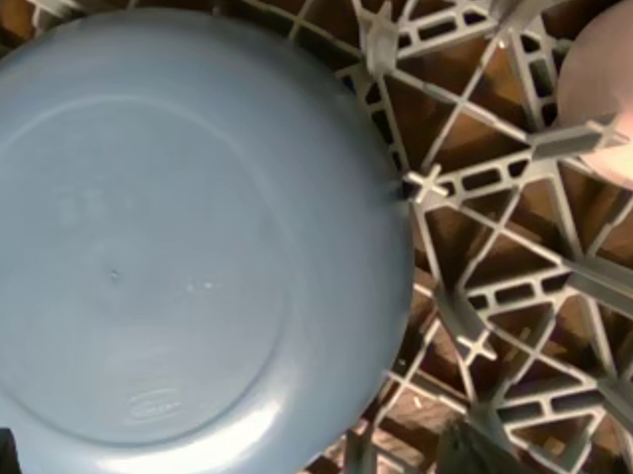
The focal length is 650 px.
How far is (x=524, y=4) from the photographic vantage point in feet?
0.758

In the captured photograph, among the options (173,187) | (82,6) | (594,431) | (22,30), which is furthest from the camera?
(22,30)

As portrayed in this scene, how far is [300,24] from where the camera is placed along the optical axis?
277mm

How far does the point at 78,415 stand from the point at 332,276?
3.87 inches

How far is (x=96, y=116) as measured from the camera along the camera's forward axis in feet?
0.660

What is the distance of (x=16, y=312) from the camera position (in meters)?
0.208

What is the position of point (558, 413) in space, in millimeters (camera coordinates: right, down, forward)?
(98, 73, 280)

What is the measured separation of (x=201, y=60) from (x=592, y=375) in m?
0.202

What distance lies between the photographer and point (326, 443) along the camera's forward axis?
22.8cm

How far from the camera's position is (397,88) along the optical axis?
0.943ft

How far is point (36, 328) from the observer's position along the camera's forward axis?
0.208 metres

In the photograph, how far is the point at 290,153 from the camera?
0.669ft

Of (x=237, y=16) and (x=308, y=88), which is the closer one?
(x=308, y=88)

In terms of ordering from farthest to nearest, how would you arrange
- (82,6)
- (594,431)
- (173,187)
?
(594,431), (82,6), (173,187)

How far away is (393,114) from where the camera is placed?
283mm

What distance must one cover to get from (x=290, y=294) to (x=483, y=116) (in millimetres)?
119

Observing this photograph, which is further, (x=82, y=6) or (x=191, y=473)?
(x=82, y=6)

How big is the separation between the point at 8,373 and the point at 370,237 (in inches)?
5.21

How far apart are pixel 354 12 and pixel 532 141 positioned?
92 millimetres

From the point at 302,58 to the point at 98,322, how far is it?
11.5 cm

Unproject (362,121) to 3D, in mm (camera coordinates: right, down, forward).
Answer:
(15, -40, 231)

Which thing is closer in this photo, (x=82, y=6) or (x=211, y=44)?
(x=211, y=44)

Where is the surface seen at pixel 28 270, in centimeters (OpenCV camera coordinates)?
(-9.7, 1.1, 20.6)
